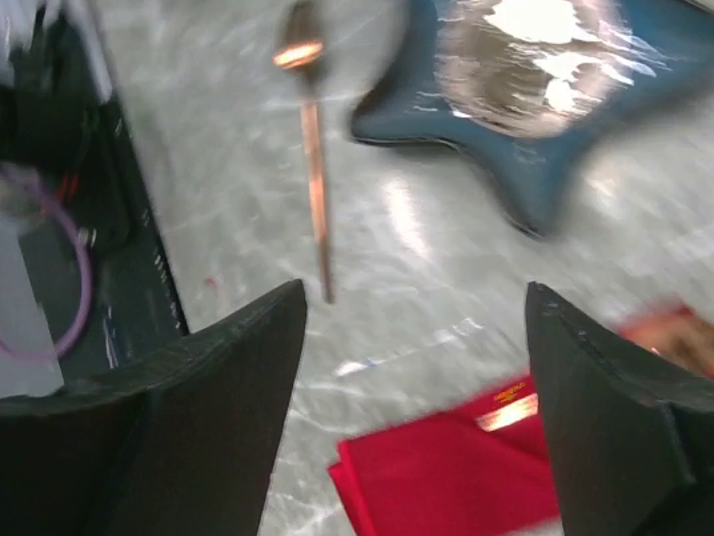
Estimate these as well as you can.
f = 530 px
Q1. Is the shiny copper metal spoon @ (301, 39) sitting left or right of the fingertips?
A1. left

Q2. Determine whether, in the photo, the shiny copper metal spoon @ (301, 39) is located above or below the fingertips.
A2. above

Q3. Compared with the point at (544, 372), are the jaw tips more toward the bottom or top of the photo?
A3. top

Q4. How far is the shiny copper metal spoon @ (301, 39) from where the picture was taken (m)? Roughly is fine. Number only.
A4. 0.36

